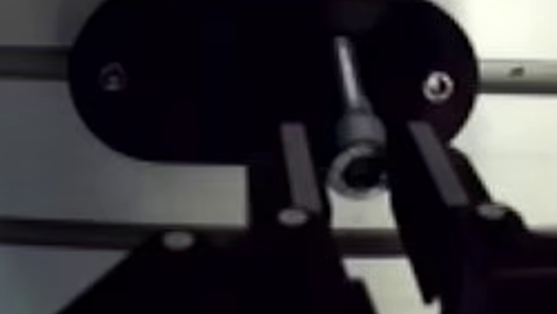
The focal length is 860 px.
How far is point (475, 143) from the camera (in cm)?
22.7
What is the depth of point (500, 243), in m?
0.127
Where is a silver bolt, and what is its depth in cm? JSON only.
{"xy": [435, 85], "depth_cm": 21.2}
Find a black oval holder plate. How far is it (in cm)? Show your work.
Pixel: (201, 61)
Edges: (69, 71), (477, 81)
Span in pixels = √((477 - 69)² + (81 - 71)²) = 408 px
True span ≈ 10.3 cm
Depth = focal length × true span / span in pixels = 860 × 10.3 / 408 = 21.7 cm
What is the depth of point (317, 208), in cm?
14.3
